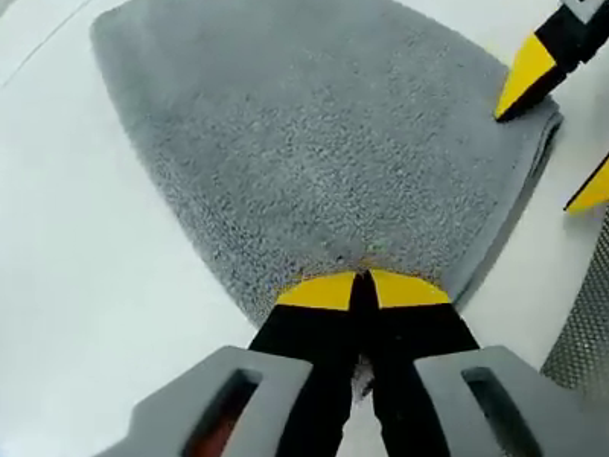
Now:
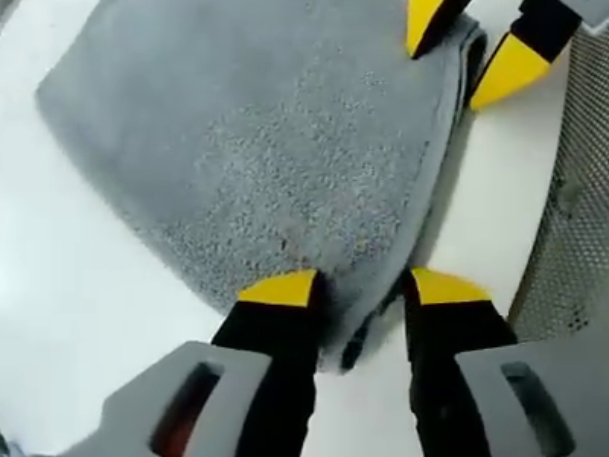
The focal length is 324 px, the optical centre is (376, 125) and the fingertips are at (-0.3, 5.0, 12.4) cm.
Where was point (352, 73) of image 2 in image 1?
[437, 116]
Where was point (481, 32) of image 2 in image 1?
[561, 117]
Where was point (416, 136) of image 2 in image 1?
[487, 195]
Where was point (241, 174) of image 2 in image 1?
[311, 182]
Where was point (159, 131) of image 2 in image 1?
[228, 110]
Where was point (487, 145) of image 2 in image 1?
[539, 219]
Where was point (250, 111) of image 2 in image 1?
[335, 123]
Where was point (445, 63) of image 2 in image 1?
[526, 137]
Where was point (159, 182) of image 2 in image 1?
[215, 158]
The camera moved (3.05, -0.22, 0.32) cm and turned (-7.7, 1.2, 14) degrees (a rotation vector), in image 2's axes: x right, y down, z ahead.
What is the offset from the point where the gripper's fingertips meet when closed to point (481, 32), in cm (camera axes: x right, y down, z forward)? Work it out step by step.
Match in image 1: (561, 117)
Lens distortion: too large to triangulate
Depth by eye: about 15.7 cm
Right of the camera: about 5.5 cm
Down from the camera: about -4.8 cm
Offset = (right, down, depth) - fingertips = (5.5, -4.8, 15.7) - (-0.3, 5.0, 12.4) = (5.8, -9.8, 3.3) cm
Between the fingers? no
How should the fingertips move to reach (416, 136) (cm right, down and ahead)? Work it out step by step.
Match in image 1: (487, 195)
Lens distortion: too large to triangulate
Depth by eye: about 14.0 cm
Right of the camera = (x - centre x) * depth / focal length = (416 - 376) * 14.0 / 324 = 1.7 cm
Down from the camera = (y - centre y) * depth / focal length = (136 - 125) * 14.0 / 324 = 0.5 cm
Offset = (right, down, depth) - fingertips = (1.7, 0.5, 14.0) - (-0.3, 5.0, 12.4) = (2.0, -4.5, 1.6) cm
Between the fingers? no
